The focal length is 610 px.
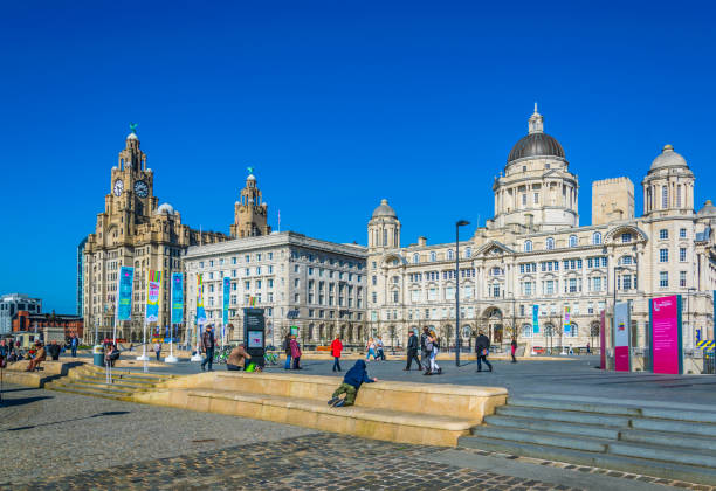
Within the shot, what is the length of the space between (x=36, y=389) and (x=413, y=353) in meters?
16.5

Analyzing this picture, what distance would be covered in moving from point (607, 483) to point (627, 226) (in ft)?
245

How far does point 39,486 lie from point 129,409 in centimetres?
978

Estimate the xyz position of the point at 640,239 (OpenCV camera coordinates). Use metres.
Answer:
(35.32, -0.80, 76.00)

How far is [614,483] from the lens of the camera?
29.6ft

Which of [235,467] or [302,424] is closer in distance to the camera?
[235,467]

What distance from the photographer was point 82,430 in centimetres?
1443

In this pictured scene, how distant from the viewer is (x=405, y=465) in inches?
409

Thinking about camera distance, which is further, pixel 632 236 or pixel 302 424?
pixel 632 236

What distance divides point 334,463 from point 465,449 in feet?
8.51

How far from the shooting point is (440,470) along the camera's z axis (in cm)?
998

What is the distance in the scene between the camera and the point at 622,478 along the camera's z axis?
30.5 feet

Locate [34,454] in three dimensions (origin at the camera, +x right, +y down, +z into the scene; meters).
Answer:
(-6.19, 4.00, 11.63)

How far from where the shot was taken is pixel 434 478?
9.48 metres

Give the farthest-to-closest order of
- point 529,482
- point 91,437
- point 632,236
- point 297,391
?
point 632,236, point 297,391, point 91,437, point 529,482

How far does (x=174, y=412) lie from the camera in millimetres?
18141

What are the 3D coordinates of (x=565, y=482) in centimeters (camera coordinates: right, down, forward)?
(312, 356, 912)

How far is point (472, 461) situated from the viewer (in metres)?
10.6

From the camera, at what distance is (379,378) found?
21.7 meters

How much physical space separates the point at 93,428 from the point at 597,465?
11.5 m

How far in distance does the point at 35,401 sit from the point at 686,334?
241 feet

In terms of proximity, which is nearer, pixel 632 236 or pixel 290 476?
pixel 290 476

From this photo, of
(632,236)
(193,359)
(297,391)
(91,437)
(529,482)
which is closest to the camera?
(529,482)
